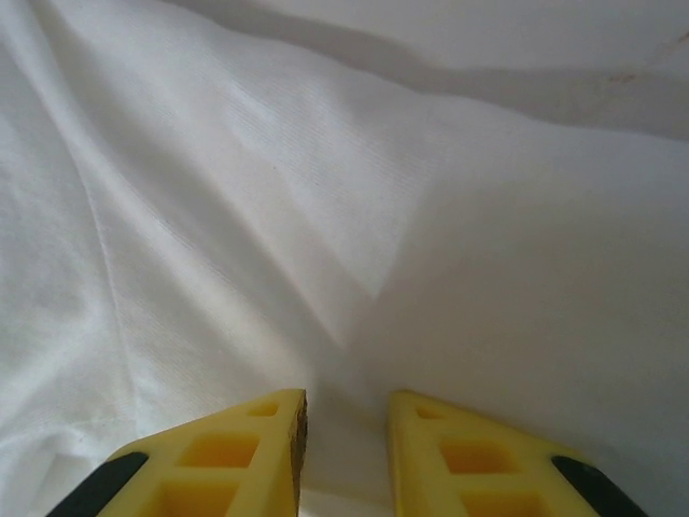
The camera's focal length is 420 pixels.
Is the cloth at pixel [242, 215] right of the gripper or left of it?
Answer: left
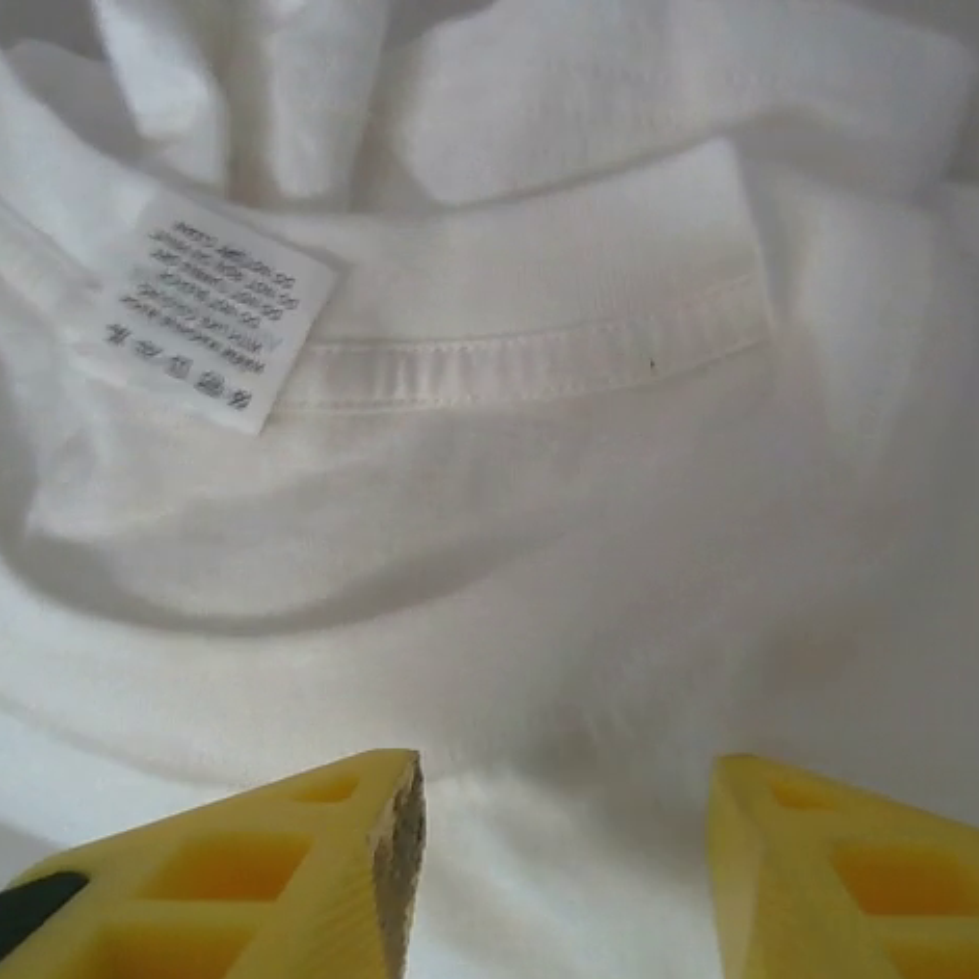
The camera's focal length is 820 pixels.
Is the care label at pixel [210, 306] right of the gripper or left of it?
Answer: left
